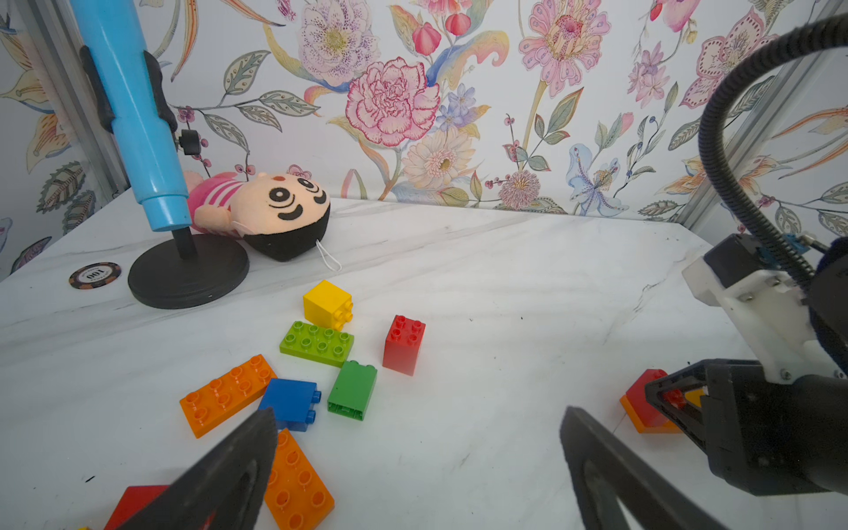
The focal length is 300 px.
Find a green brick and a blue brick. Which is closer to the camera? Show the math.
Green brick: at (313, 343), depth ≈ 28.8 cm
Blue brick: at (289, 396), depth ≈ 23.9 cm
Depths: 23.9 < 28.8
Closer: blue brick
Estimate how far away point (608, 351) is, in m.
0.353
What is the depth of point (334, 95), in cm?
47.3
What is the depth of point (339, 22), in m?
0.420
